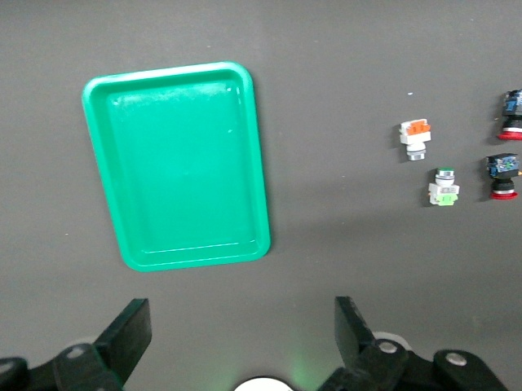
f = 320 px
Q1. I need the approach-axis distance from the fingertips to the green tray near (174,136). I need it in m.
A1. Approximately 0.374 metres

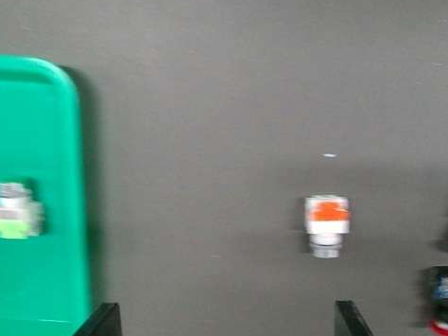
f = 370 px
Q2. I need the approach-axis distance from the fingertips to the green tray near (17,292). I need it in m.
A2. Approximately 0.267 metres

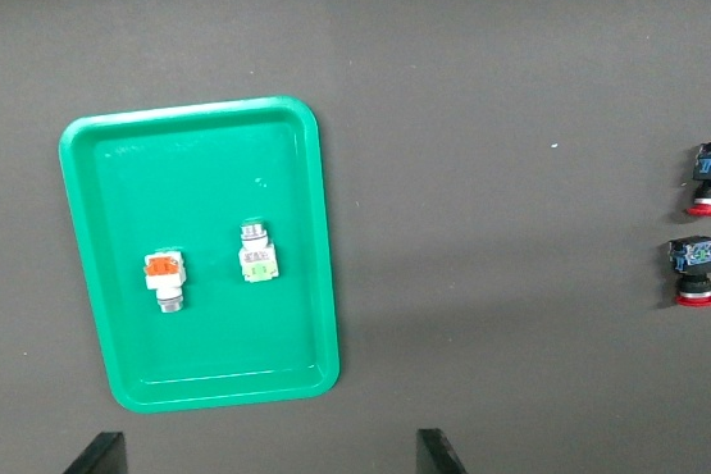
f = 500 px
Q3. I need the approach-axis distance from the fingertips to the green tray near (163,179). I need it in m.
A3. Approximately 0.383 metres

